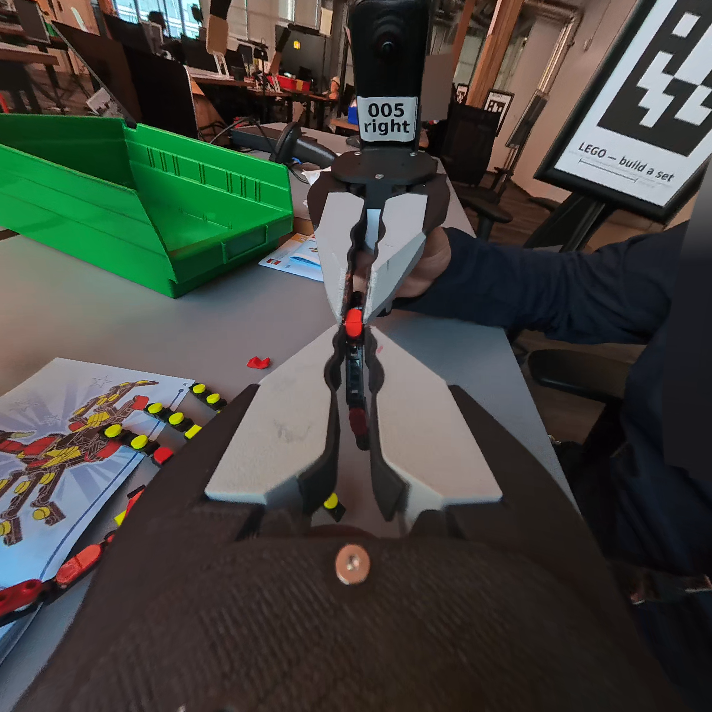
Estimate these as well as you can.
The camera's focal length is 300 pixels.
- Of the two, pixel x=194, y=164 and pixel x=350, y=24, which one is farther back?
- Pixel x=194, y=164
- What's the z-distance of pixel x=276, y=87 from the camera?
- 3580 mm
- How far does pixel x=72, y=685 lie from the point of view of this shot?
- 40 mm
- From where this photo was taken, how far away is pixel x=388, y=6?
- 150 mm
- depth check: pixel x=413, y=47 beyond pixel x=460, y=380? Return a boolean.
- False
